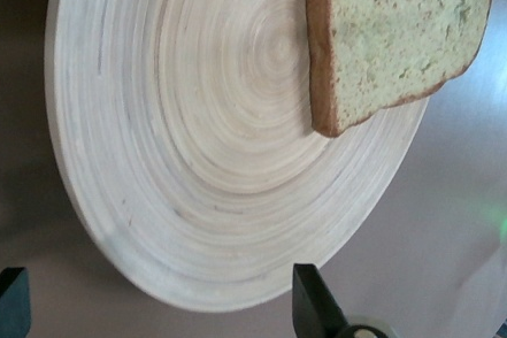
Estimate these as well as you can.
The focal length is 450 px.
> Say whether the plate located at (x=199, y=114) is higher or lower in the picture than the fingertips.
higher
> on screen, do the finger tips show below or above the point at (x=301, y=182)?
below
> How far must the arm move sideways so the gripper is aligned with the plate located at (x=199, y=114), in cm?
1.5 centimeters right
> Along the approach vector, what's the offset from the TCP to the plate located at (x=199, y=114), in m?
0.074 meters
